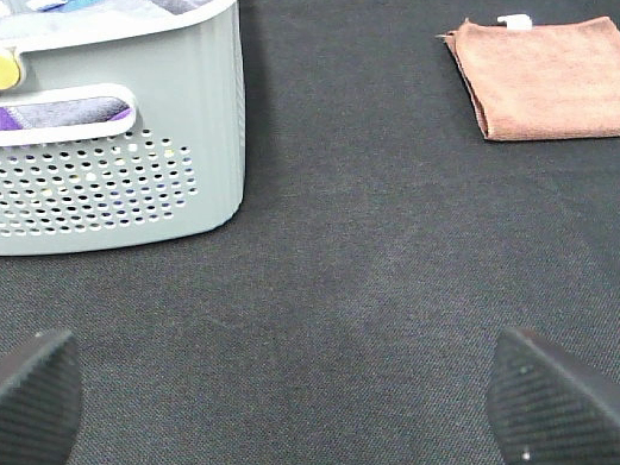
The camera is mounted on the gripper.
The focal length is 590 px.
Query: i need the depth for pixel x=440, y=38
Reply in plain English.
Result: Somewhere near 59.6 cm.
Query: With pixel x=144, y=86 as zero, what's the depth of pixel x=312, y=24? Reply in plain English.
Result: Pixel x=312, y=24 sits 30.1 cm further back.
Query: how far is it pixel x=440, y=38 to pixel x=330, y=337
Reply in plain English.
Result: roughly 35.8 cm
Query: How far is pixel x=546, y=426 from where the picture was taken? Reply in plain English.
Result: 9.8 cm or so.
Query: Estimate how far from the lens pixel x=330, y=337 is. Reply in plain English.
Result: It's 38.5 cm away.
